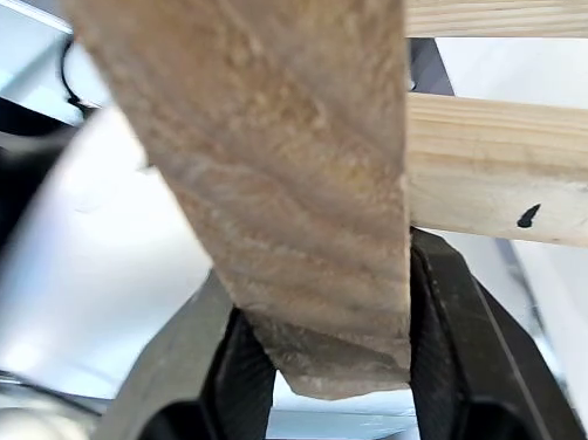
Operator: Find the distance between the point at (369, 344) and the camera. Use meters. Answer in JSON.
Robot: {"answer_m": 0.067}
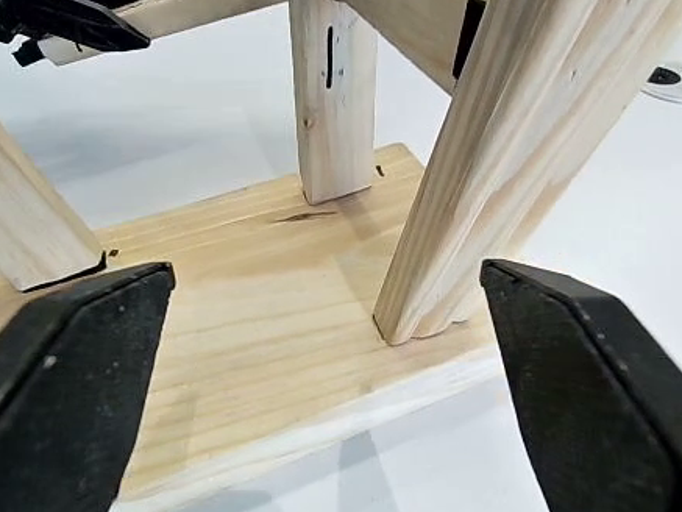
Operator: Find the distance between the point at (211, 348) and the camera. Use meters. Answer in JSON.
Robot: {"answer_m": 0.191}
